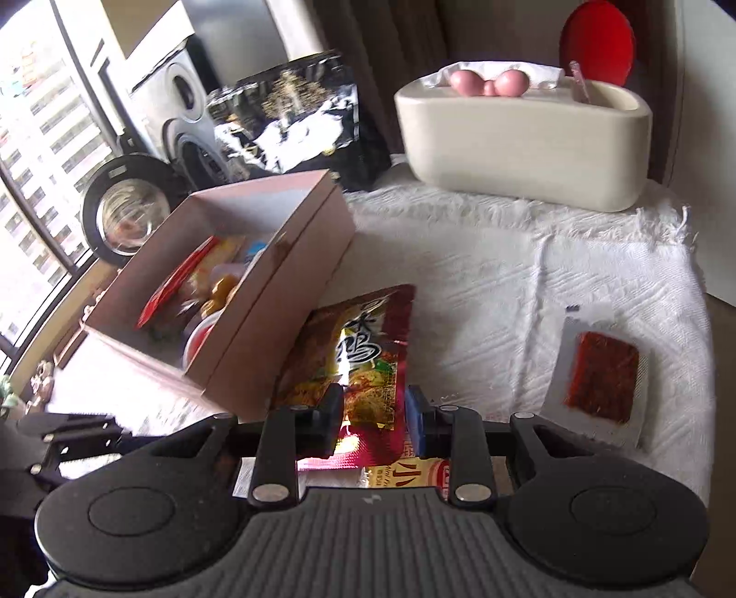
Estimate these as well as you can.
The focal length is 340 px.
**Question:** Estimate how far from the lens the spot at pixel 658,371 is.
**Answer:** 0.153 m, roughly.

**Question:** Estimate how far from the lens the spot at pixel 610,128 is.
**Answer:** 0.185 m, roughly.

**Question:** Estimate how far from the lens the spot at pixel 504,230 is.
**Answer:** 0.264 m, roughly.

